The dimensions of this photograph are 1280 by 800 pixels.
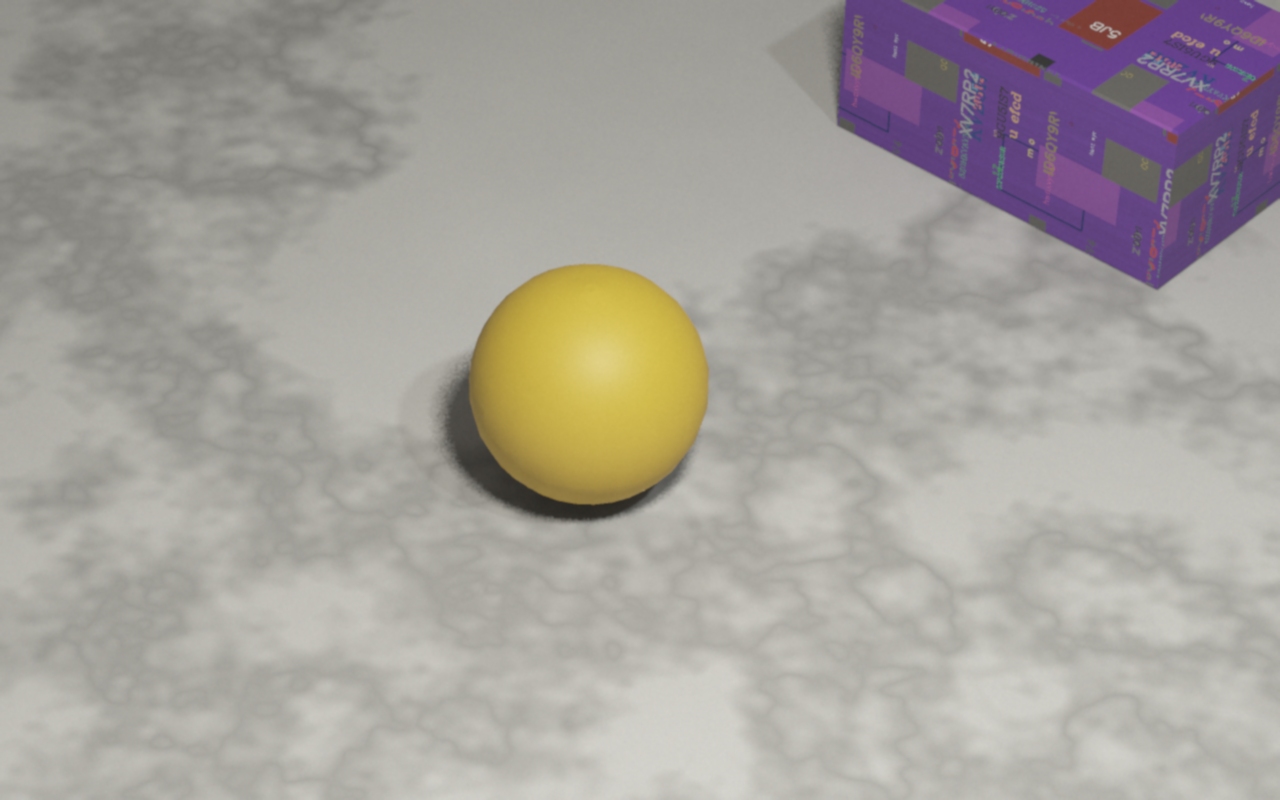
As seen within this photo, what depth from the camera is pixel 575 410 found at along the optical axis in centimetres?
104.6

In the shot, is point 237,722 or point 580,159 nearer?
point 237,722

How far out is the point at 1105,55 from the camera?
1166 mm

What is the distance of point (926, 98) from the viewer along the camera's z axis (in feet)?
3.941

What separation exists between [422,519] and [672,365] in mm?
86

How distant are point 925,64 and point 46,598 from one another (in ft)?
1.069

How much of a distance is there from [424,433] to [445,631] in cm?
8.4

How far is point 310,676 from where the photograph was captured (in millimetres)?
1032

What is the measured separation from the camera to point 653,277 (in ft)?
3.845

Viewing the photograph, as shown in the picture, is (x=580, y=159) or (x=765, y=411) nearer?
(x=765, y=411)

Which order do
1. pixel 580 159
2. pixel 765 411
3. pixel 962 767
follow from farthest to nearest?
pixel 580 159
pixel 765 411
pixel 962 767

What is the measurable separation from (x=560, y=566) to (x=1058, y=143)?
0.218m

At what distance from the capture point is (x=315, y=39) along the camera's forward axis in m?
1.268

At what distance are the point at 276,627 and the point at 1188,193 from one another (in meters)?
0.310

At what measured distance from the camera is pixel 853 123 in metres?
1.229

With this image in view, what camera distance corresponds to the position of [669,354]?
1.054 meters

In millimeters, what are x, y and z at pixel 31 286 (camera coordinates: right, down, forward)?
(-182, -34, 1162)

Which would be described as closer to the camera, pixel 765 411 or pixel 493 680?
pixel 493 680

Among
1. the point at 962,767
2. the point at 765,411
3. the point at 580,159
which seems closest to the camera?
the point at 962,767

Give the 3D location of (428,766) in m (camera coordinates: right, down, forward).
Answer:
(-0.055, 0.095, 1.007)

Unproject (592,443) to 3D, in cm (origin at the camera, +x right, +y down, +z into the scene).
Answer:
(-1.3, 1.2, 104.9)

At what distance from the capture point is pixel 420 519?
3.553 feet

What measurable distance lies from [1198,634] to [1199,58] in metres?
0.201
